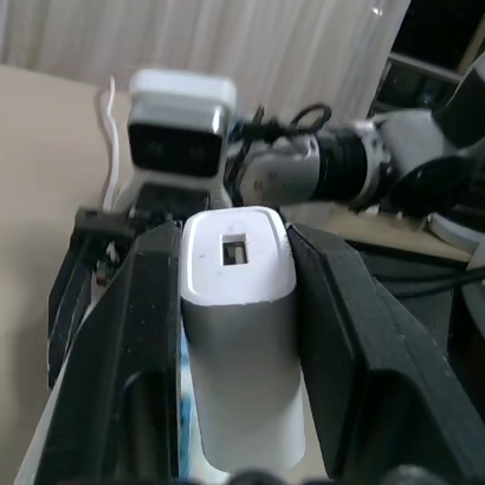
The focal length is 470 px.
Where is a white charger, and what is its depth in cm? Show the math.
Position in the image: (240, 343)
Edge pixels: (188, 343), (296, 337)
Span in pixels = √((296 − 188)² + (343 − 337)²) = 108 px
Actual span ≈ 2.0 cm
Depth = focal length × actual span / span in pixels = 470 × 2.0 / 108 = 8.7 cm
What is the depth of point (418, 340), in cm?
6.3
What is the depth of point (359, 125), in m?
0.332
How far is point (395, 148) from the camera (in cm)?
32.6
